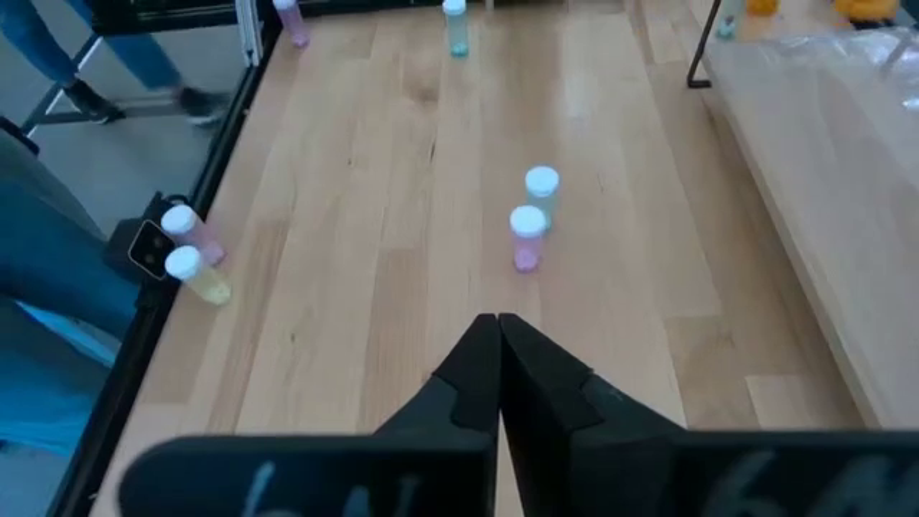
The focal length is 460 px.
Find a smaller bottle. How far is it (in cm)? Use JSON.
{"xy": [187, 266], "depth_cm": 36.5}
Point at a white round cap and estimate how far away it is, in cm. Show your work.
Location: (527, 217)
Edge pixels: (510, 221), (546, 221)
Apparent span = 546 − 510 = 36 px
True span ≈ 2.7 cm
Distance from the camera = focal length × true span / apparent span = 460 × 2.7 / 36 = 34.5 cm
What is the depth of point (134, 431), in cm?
35.8
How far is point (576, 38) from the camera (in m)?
0.575
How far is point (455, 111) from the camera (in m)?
0.523
